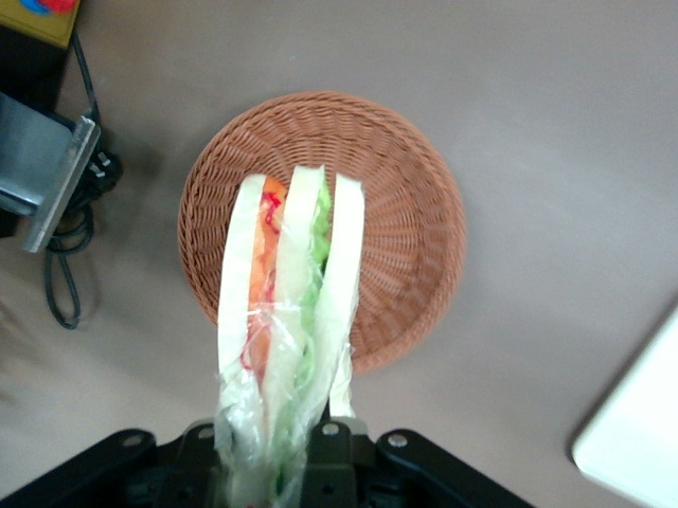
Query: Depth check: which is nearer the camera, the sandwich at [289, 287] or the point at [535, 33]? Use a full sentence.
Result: In the comparison between the sandwich at [289, 287] and the point at [535, 33], the closer to the camera is the sandwich at [289, 287].
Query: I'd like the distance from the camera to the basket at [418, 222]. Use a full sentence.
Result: The range from the camera to the basket at [418, 222] is 0.449 metres.
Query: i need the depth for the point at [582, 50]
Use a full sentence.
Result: By my estimate, the point at [582, 50] is 0.408 metres from the camera.
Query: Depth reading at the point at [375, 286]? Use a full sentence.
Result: From the viewpoint of this photo, the point at [375, 286] is 0.463 metres away.
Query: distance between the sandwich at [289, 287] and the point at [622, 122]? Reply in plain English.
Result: Straight-line distance, the sandwich at [289, 287] to the point at [622, 122]: 0.444 metres.
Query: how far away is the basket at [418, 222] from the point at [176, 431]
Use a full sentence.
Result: The Euclidean distance from the point at [176, 431] to the basket at [418, 222] measures 0.421 metres.
